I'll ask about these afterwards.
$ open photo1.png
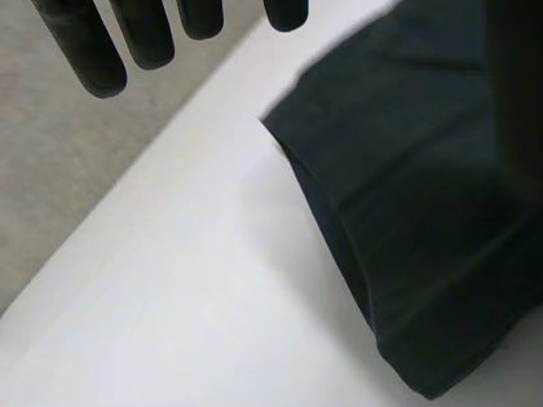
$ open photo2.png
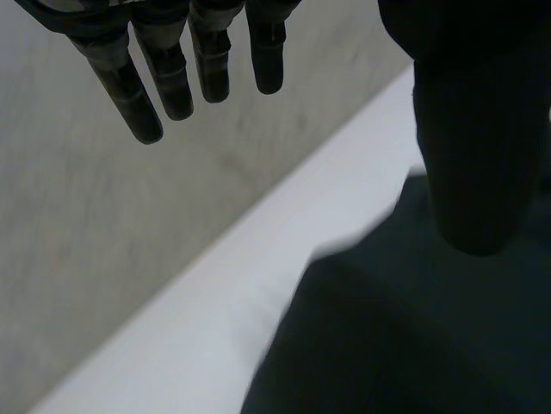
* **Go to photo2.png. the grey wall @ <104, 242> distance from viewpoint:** 0.583 meters.
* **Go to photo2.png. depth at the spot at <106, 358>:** 0.563 meters.
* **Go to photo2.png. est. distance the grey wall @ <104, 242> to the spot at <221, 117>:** 0.309 meters.
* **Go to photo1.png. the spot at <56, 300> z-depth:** 0.572 meters.
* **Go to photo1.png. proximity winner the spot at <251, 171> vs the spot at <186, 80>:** The spot at <251, 171>.
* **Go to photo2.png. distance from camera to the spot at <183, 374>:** 0.438 meters.
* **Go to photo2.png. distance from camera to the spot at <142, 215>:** 0.605 meters.
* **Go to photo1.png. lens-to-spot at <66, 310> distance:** 0.540 meters.
